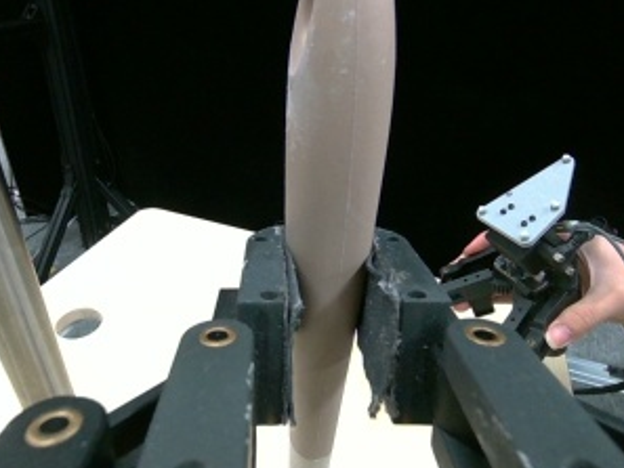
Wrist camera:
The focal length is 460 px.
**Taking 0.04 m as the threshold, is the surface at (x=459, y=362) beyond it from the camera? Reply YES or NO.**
YES.

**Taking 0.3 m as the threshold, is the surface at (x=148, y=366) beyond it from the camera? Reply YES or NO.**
YES.

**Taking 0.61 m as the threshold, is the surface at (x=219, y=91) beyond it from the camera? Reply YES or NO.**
YES.

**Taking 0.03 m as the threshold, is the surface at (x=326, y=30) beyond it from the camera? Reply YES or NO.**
YES.

